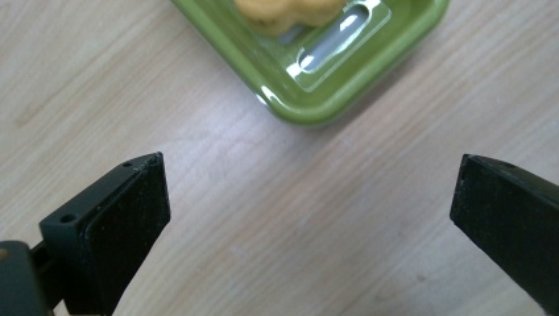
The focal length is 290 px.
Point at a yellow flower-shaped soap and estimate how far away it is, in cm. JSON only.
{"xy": [272, 16], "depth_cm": 12.3}
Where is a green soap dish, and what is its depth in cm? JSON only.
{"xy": [309, 70], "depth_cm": 14.5}
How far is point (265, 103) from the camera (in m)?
0.121
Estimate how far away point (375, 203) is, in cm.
15.3
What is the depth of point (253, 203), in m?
0.161
